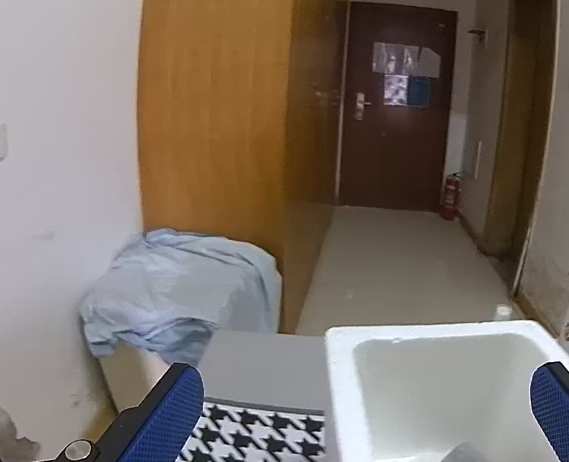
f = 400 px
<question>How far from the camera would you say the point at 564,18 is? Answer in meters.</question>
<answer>Approx. 1.448 m.</answer>
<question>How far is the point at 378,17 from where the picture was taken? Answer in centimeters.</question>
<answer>Approx. 333.3 cm.</answer>
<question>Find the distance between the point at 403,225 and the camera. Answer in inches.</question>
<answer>Approx. 134.7 in.</answer>
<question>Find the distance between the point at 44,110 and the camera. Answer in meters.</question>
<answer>Approx. 0.928 m.</answer>
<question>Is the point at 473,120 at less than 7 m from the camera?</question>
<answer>Yes.</answer>
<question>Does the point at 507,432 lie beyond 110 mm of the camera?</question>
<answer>Yes.</answer>
